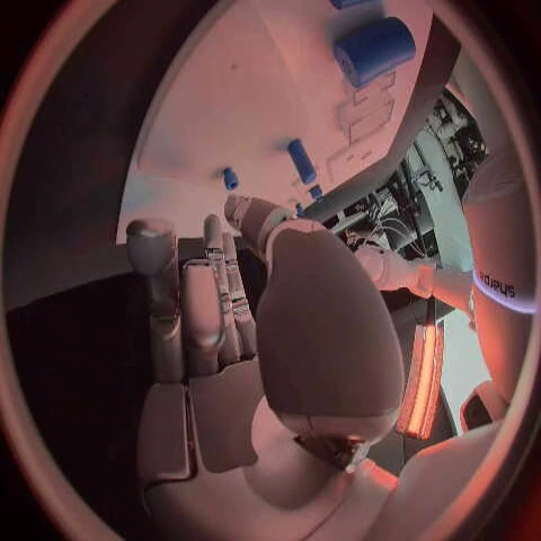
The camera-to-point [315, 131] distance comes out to 14 cm.
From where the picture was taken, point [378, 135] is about 18 cm away.
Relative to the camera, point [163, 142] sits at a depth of 7 cm.
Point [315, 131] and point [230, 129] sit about 11 cm from each other.
